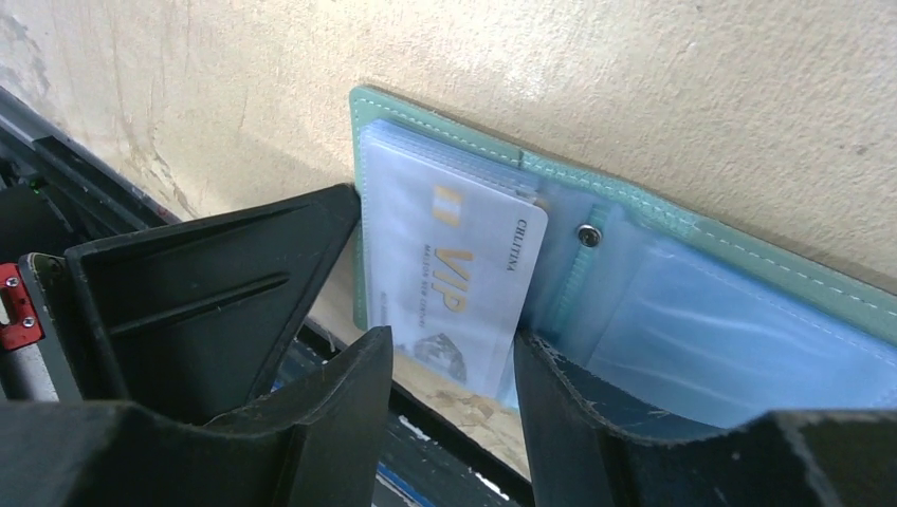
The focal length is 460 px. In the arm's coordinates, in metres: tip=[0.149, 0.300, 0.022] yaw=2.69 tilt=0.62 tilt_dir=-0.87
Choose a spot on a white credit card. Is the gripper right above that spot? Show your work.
White credit card: at (464, 265)
Where the gripper would land: (463, 328)
Error right in the image ~ 0.001 m
Error up in the image ~ 0.026 m
Image right, in the arm's axes = (cos(yaw), sin(yaw)) = (cos(2.69), sin(2.69)) = (-0.900, 0.436)
Image up, in the arm's axes = (-sin(yaw), cos(yaw)) = (-0.436, -0.900)
Move = error right * image right + error up * image up = 0.001 * (-0.900, 0.436) + 0.026 * (-0.436, -0.900) = (-0.012, -0.023) m
New position = tip + move = (0.149, 0.300) + (-0.012, -0.023) = (0.137, 0.277) m
Distance to move = sqrt((-0.012)**2 + (-0.023)**2) = 0.026 m
Lined up (within 0.02 m)? 0.026 >= 0.02, so no
